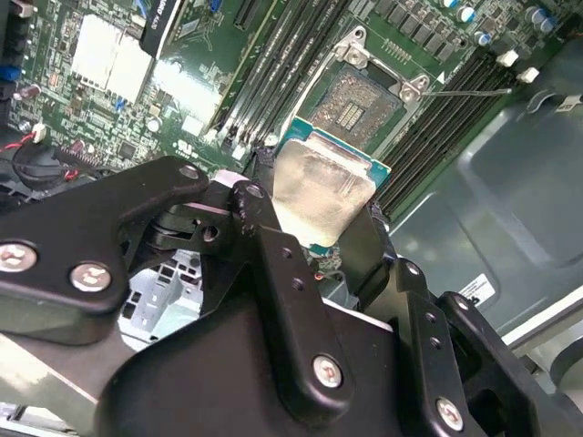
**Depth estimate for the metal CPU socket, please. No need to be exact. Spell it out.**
Ten inches.

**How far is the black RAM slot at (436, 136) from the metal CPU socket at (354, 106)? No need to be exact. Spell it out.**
Three inches.

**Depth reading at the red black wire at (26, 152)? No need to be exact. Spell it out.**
Eleven inches.

